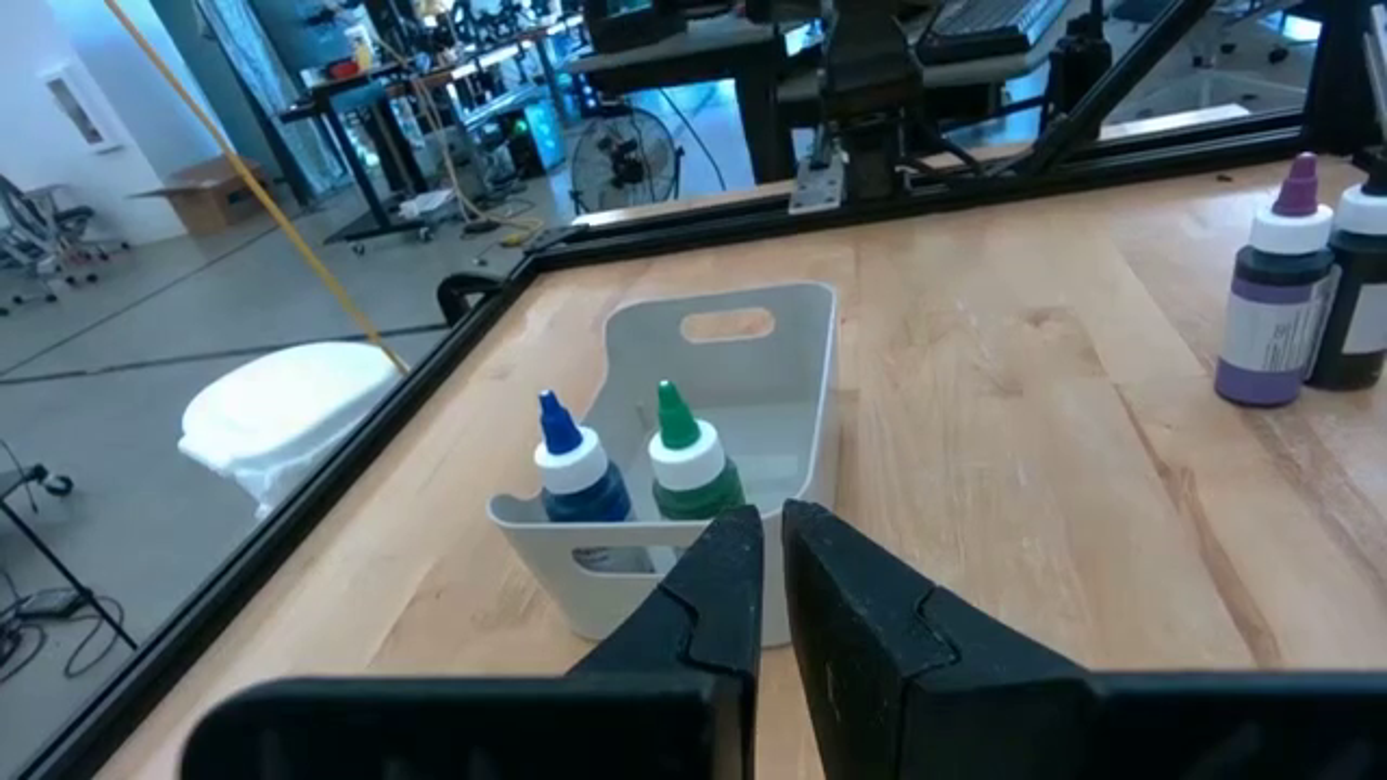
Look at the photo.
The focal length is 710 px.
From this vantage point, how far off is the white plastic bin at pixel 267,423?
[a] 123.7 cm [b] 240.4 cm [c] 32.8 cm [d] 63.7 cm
[a] 123.7 cm
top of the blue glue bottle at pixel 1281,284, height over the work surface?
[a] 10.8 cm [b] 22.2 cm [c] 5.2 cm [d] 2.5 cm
[a] 10.8 cm
